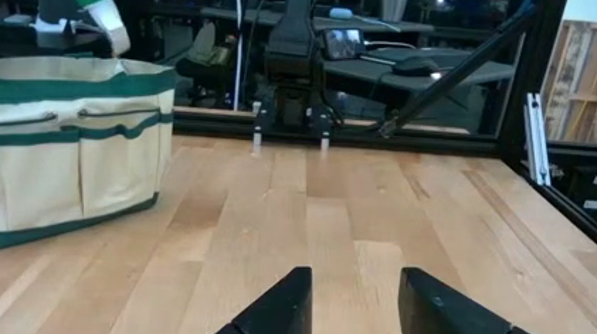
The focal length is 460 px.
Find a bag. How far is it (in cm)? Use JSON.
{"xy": [29, 137], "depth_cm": 37.9}
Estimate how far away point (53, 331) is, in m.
0.318
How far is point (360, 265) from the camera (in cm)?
43.5
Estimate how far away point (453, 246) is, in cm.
48.5
